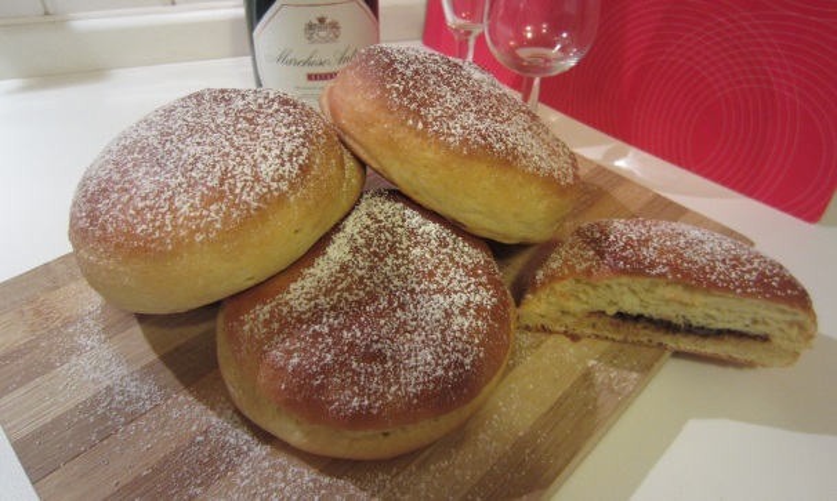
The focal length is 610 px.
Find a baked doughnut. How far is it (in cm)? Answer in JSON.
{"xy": [369, 334], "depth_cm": 18.5}
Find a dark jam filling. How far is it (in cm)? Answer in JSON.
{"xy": [691, 327], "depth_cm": 22.4}
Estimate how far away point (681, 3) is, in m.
0.297
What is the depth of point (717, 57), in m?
0.294
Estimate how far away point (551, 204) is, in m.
0.221
